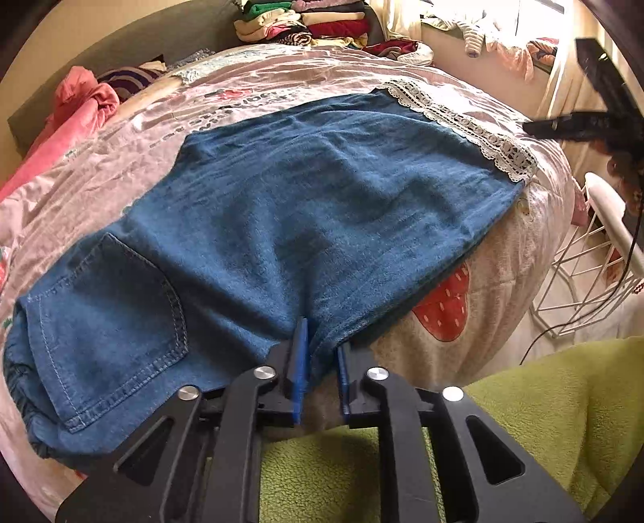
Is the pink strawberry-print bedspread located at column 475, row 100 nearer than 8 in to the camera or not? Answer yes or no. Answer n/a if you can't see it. no
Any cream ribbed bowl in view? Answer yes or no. no
